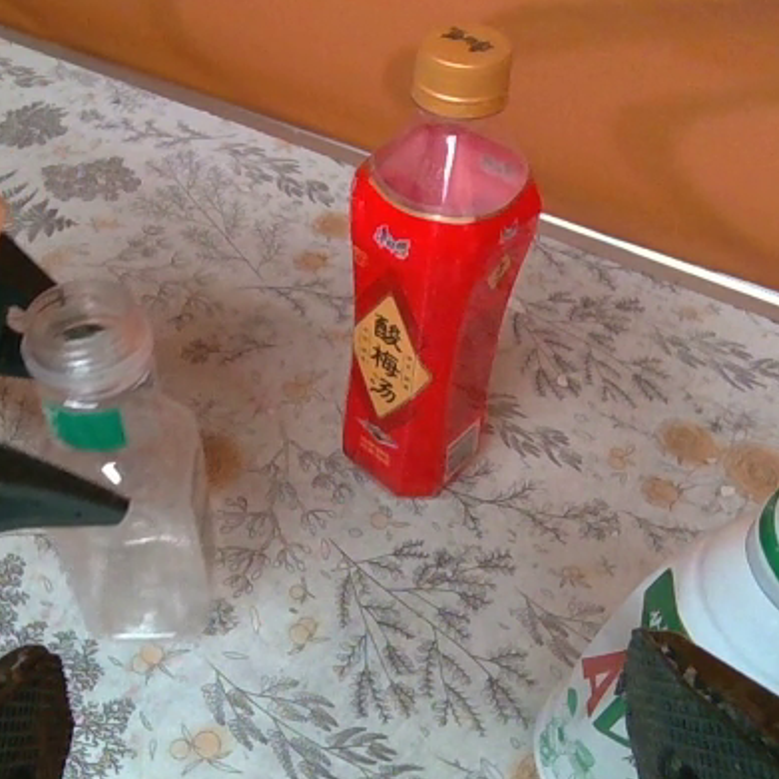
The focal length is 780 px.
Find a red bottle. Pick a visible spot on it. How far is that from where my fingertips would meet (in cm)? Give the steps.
Where the fingertips would meet: at (348, 675), depth ≈ 9.6 cm
Red bottle: at (429, 319), depth ≈ 29.0 cm
Ahead = object depth - fingertip depth = 29.0 - 9.6 = 19.4 cm
Right of the fingertips ≈ 3.4 cm
Down from the fingertips ≈ -6.8 cm
Straight-line distance = √(ahead² + right² + down²) = √(19.4² + 3.4² + (-6.8)²) = 20.8 cm
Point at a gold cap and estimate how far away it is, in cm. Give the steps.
Location: (461, 70)
Opposite edges: (415, 67), (508, 76)
Apparent size = √((508 - 415)² + (76 - 67)²) = 93 px
Real size ≈ 2.9 cm
Depth = focal length · real size / apparent size = 780 · 2.9 / 93 = 24.3 cm
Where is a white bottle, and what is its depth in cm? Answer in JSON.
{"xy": [758, 628], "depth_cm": 17.8}
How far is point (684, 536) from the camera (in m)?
0.381
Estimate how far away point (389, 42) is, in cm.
53.8
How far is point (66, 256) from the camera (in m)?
0.504
